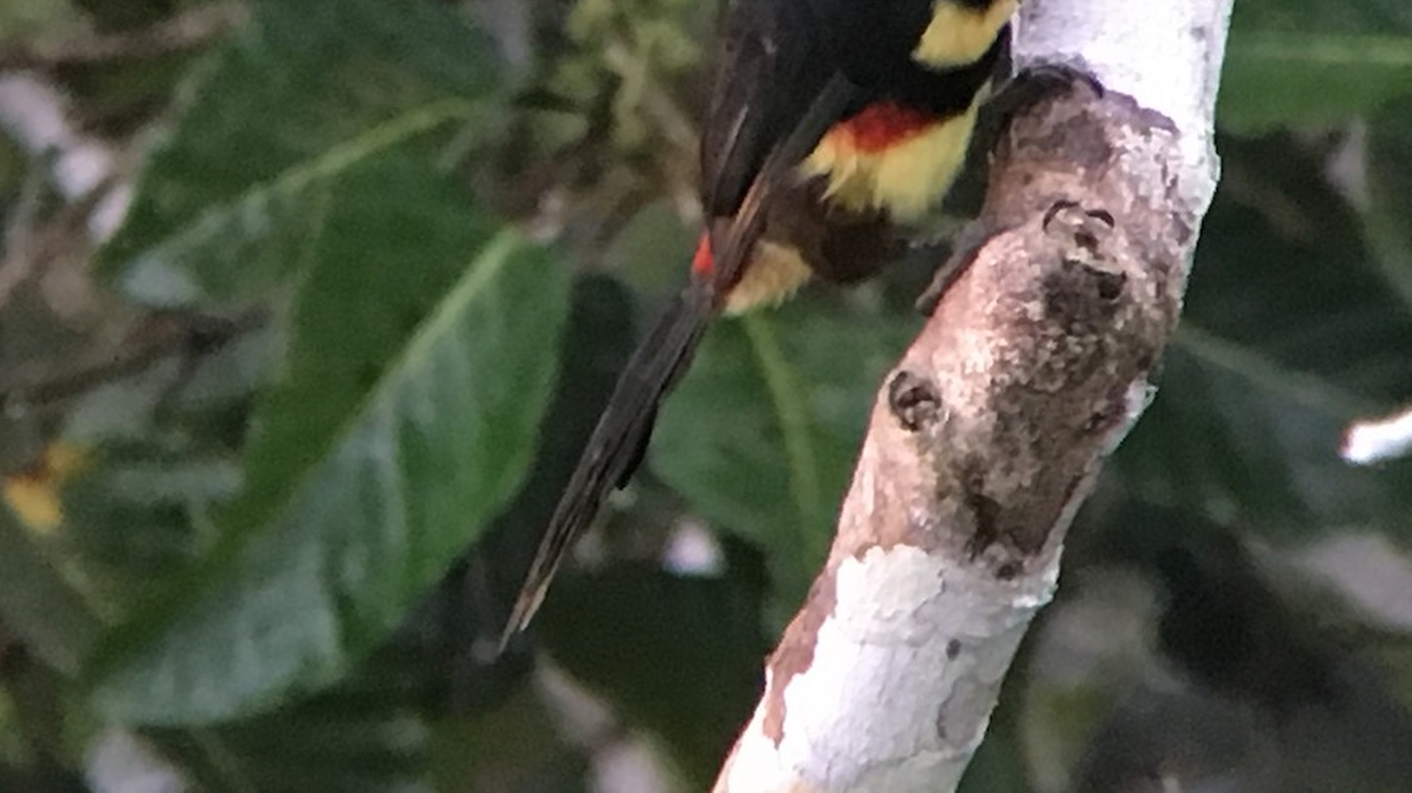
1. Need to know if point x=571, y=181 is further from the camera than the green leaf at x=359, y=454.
Yes.
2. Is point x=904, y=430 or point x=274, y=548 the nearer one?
point x=904, y=430
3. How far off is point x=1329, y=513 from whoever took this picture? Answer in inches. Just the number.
32.6
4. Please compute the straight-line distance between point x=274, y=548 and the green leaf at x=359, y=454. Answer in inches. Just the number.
1.3
